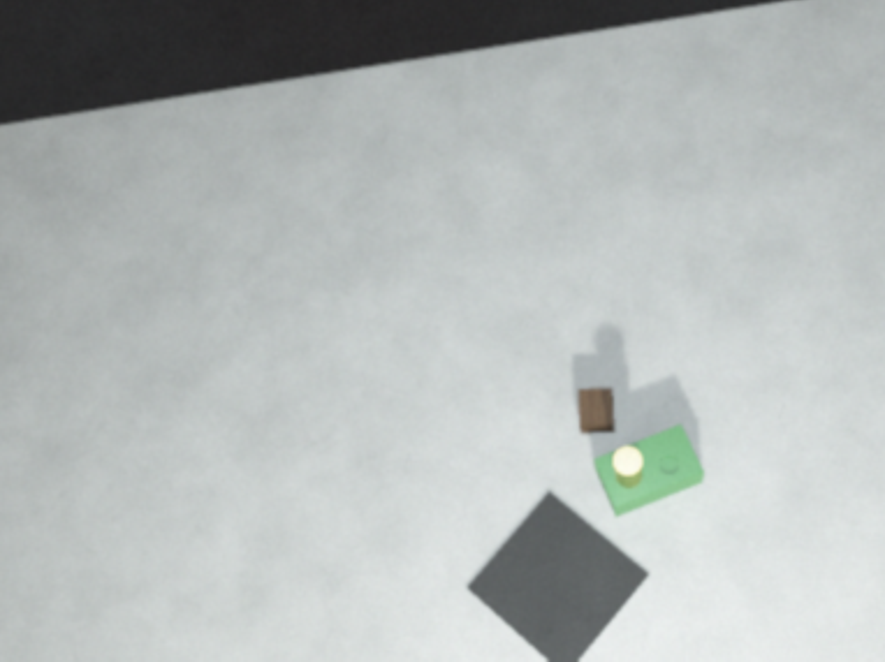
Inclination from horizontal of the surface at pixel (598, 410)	0°
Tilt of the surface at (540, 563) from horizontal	0°
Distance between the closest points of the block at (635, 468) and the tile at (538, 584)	18 mm
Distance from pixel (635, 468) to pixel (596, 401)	95 mm
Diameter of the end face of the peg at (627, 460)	22 mm
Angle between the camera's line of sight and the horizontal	67°
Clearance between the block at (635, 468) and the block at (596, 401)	23 mm
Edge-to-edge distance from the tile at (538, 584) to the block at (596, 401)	56 mm
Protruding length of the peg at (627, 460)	43 mm
